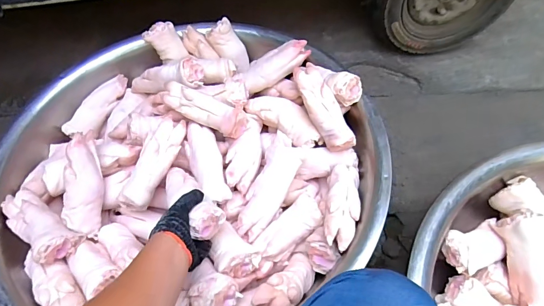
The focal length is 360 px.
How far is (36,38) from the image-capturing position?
922 millimetres

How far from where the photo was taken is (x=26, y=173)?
0.697 m

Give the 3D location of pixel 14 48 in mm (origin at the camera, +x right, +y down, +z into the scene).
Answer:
(-649, -264, 912)

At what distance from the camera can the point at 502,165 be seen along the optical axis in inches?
24.42

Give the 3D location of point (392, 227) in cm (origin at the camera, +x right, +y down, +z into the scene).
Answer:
(26.3, 16.2, 78.5)

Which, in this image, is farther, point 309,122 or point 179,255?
point 309,122

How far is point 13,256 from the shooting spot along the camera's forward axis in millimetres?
584

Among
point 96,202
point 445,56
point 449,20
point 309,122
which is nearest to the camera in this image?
point 96,202

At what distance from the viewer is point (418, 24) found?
1000mm

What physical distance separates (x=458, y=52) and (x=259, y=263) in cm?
91.5

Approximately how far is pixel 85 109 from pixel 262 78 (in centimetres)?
39.6

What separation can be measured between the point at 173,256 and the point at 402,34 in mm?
858

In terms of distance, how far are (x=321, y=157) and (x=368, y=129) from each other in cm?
10.4

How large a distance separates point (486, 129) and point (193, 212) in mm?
759

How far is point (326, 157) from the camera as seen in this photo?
27.84 inches

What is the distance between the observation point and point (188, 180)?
23.74 inches

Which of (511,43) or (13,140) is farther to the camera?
(511,43)

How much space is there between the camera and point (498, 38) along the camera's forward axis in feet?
3.689

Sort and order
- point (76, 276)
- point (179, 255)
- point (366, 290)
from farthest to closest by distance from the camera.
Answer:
point (76, 276) → point (179, 255) → point (366, 290)

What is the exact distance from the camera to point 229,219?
66.0 centimetres

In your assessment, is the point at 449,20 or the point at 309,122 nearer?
the point at 309,122

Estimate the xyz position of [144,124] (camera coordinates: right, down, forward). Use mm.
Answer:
(-254, -56, 718)

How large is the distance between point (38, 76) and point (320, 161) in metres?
0.799
